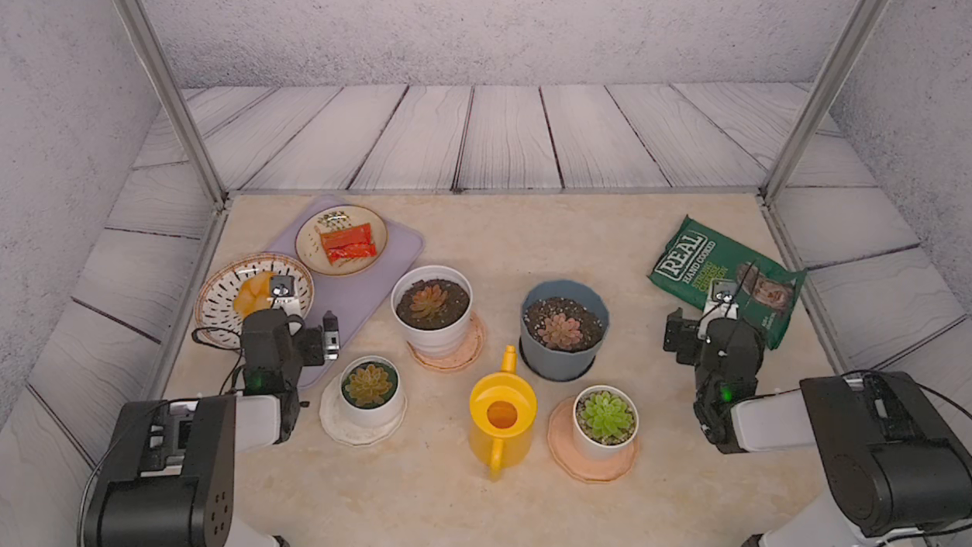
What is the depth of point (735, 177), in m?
1.250
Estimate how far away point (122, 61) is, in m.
0.954
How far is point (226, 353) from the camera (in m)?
0.981
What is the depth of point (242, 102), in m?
1.107
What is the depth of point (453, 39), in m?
1.013
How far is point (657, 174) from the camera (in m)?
1.243
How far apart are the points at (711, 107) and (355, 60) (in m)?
0.670
